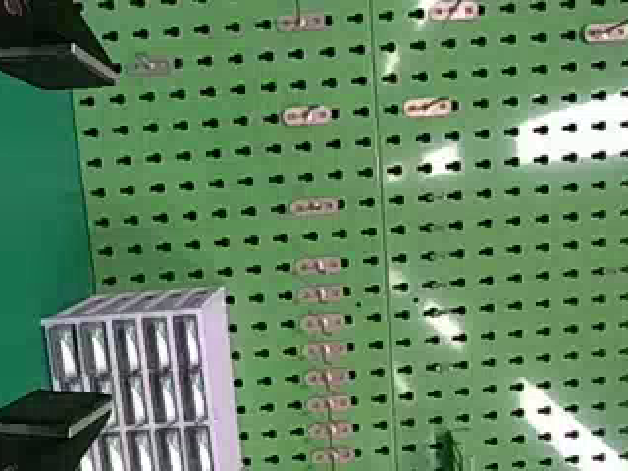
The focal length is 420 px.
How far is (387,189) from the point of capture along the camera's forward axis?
0.713m

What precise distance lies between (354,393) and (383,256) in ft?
0.822

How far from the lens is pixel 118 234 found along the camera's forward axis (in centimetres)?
71.5

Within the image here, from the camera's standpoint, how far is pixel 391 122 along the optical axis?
27.62 inches

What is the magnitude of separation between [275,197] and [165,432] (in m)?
0.391

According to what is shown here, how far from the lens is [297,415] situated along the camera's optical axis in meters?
0.751

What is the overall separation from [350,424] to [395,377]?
0.387 ft

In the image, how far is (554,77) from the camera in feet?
2.283

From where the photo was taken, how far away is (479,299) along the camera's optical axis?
734mm

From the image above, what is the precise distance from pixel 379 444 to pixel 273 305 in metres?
0.319

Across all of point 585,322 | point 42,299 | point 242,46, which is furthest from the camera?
point 585,322

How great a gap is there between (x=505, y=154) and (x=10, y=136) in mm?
732

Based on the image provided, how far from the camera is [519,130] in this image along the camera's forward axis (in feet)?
2.313

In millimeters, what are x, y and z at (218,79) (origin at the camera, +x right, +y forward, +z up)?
(-156, 692, 255)

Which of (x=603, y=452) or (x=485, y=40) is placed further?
(x=603, y=452)

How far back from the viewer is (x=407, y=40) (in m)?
0.688

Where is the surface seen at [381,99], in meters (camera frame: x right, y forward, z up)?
(0.111, 0.698, 0.224)

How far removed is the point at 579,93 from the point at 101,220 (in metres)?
0.832

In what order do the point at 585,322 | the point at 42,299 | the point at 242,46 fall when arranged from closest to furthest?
the point at 42,299
the point at 242,46
the point at 585,322

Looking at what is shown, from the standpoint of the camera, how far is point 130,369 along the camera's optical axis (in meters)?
0.576

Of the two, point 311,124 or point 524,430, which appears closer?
point 311,124

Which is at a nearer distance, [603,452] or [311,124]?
[311,124]

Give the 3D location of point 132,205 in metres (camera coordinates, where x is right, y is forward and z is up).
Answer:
(-0.305, 0.710, 0.051)
